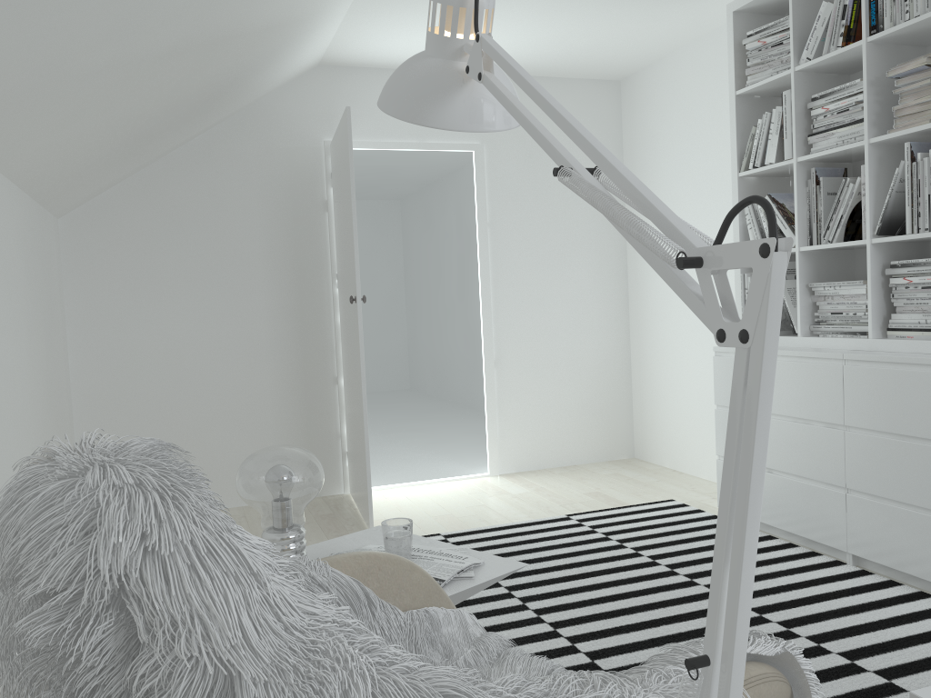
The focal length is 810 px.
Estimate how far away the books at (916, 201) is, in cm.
291.4
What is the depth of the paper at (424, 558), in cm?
172.9
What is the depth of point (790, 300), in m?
3.510
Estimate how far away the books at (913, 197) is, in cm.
292.9
